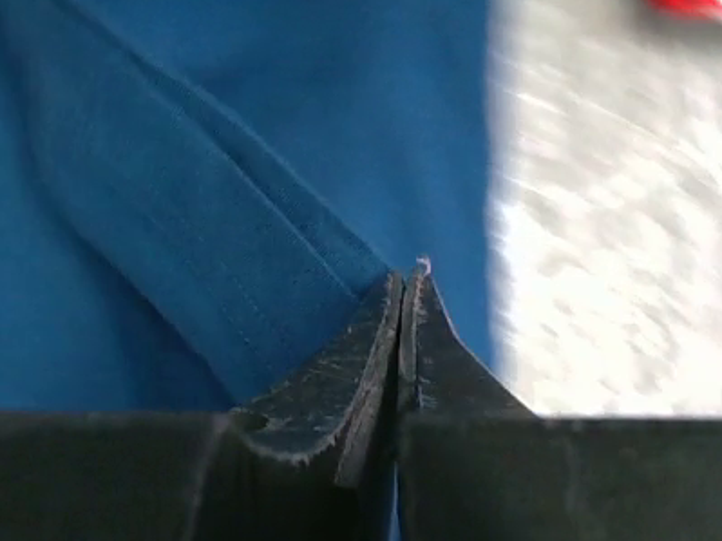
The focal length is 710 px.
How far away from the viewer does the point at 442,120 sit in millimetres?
263

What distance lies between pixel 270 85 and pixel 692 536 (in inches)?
8.38

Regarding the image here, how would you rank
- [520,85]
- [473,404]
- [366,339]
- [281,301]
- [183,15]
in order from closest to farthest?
[473,404]
[366,339]
[281,301]
[183,15]
[520,85]

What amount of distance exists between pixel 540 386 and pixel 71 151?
21.1 centimetres

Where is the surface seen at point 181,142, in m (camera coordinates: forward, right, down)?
(0.178, -0.044, -0.032)

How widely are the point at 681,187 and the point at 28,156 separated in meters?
0.297

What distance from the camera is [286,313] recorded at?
16.3 centimetres

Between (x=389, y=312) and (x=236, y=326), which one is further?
(x=236, y=326)

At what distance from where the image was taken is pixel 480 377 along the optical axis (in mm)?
93

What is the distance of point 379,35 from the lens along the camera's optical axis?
0.795 feet

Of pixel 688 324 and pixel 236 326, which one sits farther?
pixel 688 324

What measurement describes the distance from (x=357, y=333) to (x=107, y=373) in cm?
11.3

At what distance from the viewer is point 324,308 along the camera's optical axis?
0.516 feet

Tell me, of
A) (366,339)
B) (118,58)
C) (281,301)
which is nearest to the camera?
(366,339)

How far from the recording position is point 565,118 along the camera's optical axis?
306mm

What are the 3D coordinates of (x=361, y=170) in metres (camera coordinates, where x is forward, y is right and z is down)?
(0.245, 0.000, -0.035)

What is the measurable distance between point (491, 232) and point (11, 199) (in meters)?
0.171

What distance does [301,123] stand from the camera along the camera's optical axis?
23.2 centimetres

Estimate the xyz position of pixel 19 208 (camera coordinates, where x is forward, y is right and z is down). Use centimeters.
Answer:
(19.6, -9.0, -1.7)

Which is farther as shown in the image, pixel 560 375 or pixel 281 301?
pixel 560 375

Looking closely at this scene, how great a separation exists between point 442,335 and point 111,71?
0.122 meters

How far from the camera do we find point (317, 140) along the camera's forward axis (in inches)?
9.28

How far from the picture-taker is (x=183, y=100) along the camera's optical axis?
18.5 cm
